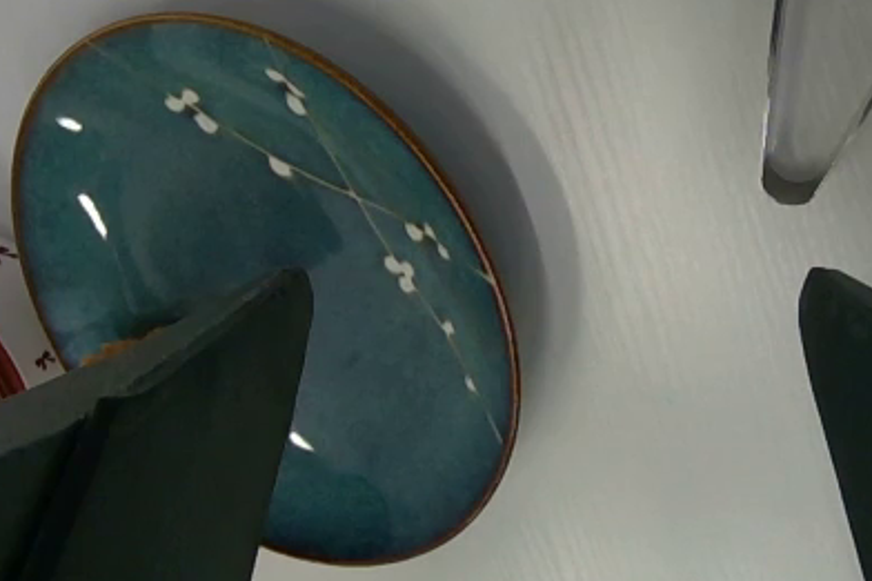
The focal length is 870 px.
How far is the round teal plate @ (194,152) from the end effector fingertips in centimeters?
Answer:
20.8
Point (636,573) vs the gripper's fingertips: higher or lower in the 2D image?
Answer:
lower
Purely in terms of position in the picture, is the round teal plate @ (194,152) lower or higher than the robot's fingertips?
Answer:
higher
